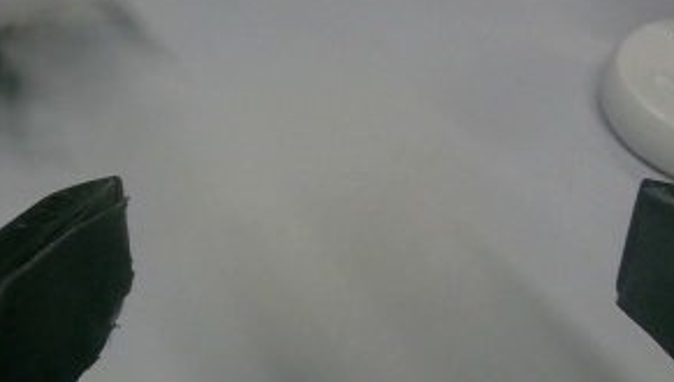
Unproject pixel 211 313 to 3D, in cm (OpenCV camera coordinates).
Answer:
(-5.2, 5.1, 20.9)

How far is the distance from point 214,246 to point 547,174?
16.5cm

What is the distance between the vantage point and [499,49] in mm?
319

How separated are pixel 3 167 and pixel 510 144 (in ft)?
0.90

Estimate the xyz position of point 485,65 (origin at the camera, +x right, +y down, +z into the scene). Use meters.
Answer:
(0.091, -0.077, 0.309)

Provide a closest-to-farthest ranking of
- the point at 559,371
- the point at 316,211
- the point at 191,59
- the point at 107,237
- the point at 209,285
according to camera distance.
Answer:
the point at 107,237, the point at 559,371, the point at 209,285, the point at 316,211, the point at 191,59

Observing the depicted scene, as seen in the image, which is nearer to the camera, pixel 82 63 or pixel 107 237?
pixel 107 237

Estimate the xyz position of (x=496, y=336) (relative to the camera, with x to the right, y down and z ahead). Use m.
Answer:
(0.062, 0.056, 0.199)

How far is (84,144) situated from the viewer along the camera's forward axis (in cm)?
27.7

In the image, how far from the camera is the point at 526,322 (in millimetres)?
202

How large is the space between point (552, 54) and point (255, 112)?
18.7cm

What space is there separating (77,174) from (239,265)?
0.362 feet

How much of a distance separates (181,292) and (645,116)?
22.7 centimetres

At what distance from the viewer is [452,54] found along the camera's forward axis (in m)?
0.32

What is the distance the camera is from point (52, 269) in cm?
6.5

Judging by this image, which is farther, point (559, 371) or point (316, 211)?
point (316, 211)

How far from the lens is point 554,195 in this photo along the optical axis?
0.795ft

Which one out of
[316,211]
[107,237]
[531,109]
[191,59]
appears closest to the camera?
[107,237]

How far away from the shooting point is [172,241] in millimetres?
233

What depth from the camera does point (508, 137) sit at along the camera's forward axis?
0.27 meters

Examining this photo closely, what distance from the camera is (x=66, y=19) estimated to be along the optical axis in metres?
0.36

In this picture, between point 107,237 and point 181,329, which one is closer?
point 107,237

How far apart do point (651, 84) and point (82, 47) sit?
1.137ft
